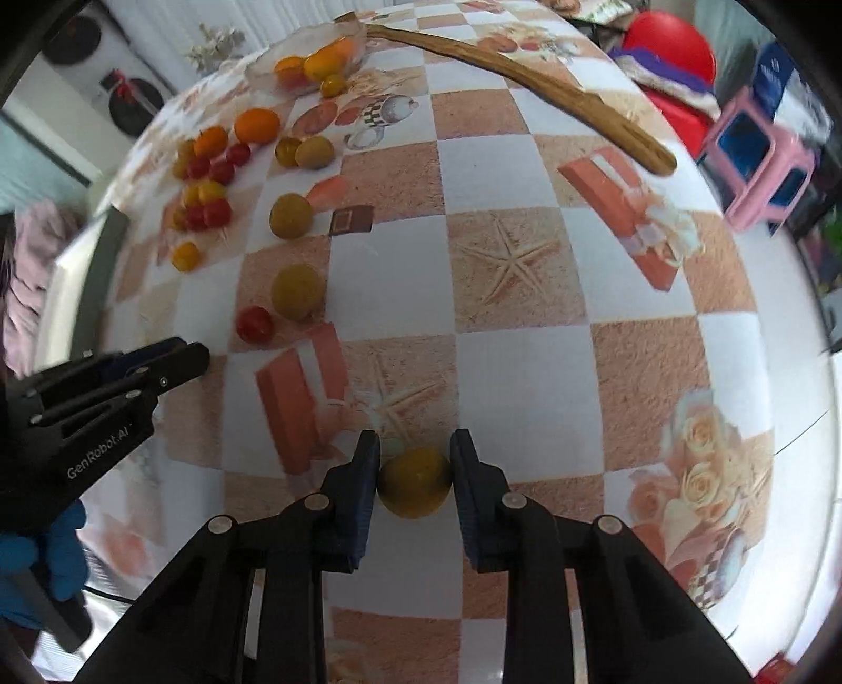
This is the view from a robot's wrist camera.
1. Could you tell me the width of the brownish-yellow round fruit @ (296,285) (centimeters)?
approximately 2.7 cm
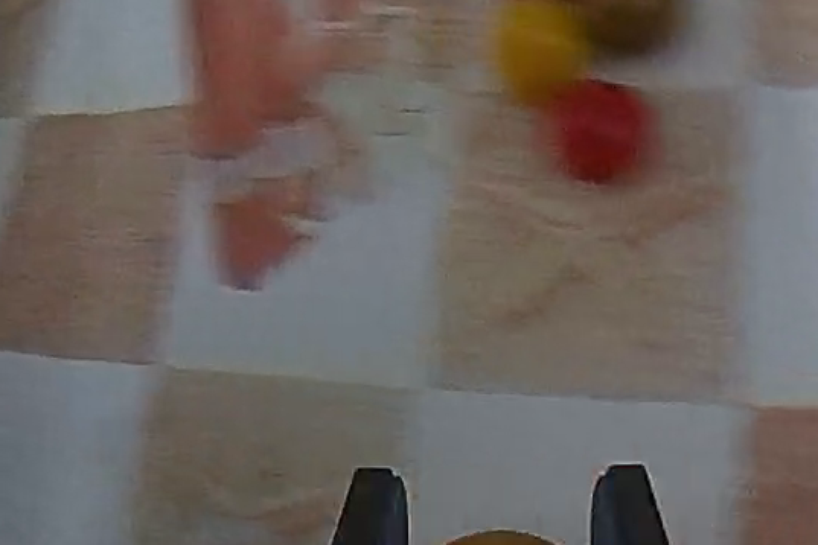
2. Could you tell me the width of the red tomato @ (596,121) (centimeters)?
approximately 1.9 cm
